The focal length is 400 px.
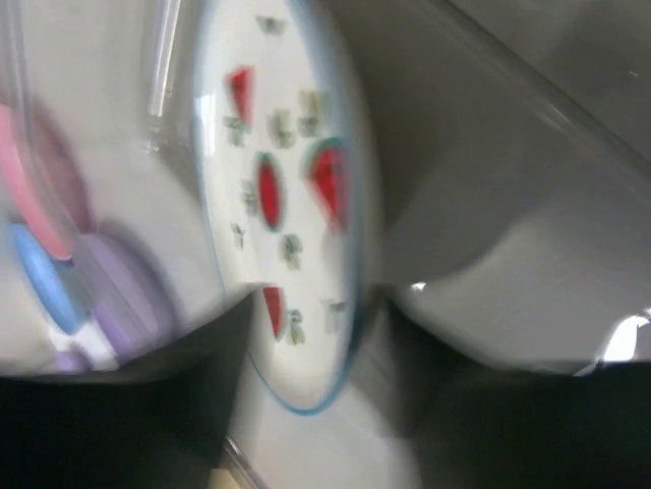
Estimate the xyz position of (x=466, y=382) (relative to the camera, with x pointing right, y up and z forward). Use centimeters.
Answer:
(2.0, -2.2, 6.1)

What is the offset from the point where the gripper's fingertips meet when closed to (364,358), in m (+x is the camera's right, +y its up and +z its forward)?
(0.026, -0.058, 0.115)

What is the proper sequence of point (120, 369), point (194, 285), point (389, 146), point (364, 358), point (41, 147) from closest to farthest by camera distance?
point (120, 369)
point (389, 146)
point (364, 358)
point (194, 285)
point (41, 147)

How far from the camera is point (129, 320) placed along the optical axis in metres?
0.513

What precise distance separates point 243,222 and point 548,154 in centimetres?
16.3

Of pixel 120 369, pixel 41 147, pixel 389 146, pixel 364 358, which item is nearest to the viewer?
pixel 120 369

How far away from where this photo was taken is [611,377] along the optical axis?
3.3 cm

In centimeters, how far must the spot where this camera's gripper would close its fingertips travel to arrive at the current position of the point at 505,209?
9.1

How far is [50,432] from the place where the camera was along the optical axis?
0.043m

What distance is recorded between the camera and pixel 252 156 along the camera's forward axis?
0.212 meters

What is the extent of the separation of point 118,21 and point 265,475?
1.480 ft

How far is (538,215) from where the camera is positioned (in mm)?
167

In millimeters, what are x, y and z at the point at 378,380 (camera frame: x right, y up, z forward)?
(29, -91, 262)

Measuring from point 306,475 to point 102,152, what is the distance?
1.231 feet

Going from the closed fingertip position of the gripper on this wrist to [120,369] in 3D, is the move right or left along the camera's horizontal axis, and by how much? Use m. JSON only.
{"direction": "left", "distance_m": 0.033}

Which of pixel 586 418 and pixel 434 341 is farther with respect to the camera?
pixel 434 341

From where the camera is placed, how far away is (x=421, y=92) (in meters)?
0.179

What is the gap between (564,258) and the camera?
16.6 centimetres

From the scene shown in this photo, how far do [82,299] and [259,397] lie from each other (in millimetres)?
396

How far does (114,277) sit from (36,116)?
20.3cm

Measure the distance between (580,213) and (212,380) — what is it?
0.148 m

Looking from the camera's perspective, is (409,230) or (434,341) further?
(409,230)

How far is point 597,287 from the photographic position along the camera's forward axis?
0.162 meters

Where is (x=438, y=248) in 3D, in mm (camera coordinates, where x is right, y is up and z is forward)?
(53, -3, 202)

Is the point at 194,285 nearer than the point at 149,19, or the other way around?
the point at 149,19

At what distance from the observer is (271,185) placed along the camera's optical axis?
0.204 metres

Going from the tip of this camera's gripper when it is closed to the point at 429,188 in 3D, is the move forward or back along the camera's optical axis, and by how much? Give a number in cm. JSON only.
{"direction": "forward", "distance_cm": 4.4}
